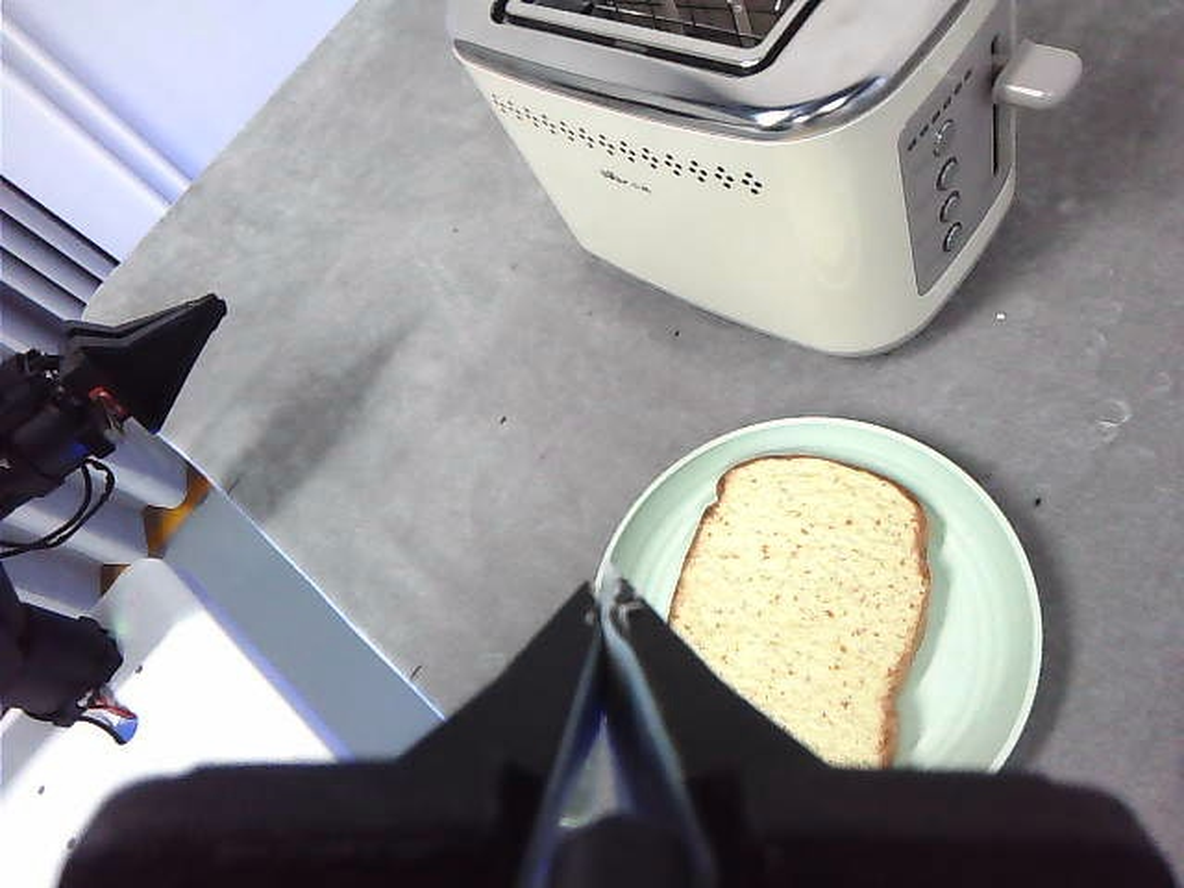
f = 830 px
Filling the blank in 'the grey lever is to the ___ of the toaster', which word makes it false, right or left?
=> left
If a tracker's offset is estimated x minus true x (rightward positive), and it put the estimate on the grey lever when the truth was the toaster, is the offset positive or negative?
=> positive
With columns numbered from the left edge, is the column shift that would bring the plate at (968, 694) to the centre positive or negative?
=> negative
